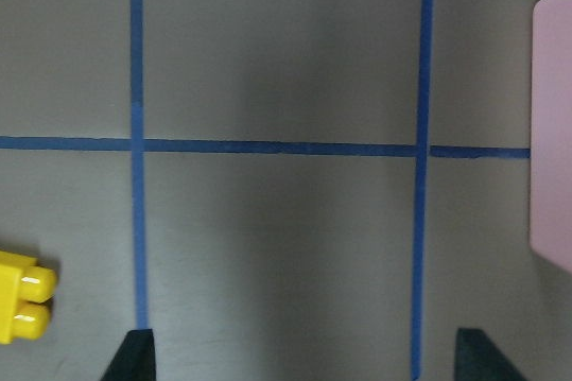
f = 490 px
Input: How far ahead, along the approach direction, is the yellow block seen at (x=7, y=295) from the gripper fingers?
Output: 212 mm
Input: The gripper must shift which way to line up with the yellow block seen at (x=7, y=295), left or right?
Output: Left
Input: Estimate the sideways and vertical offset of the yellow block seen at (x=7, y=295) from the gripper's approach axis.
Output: Left by 217 mm and down by 72 mm
